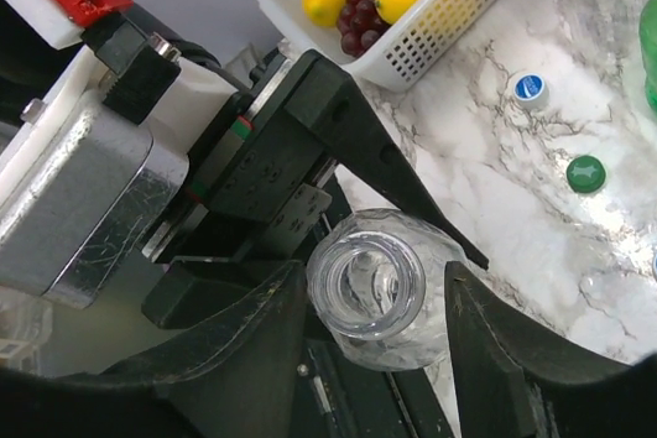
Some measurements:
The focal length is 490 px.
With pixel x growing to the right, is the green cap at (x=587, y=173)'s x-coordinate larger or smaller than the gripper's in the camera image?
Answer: Larger
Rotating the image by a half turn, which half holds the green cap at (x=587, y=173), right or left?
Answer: Left
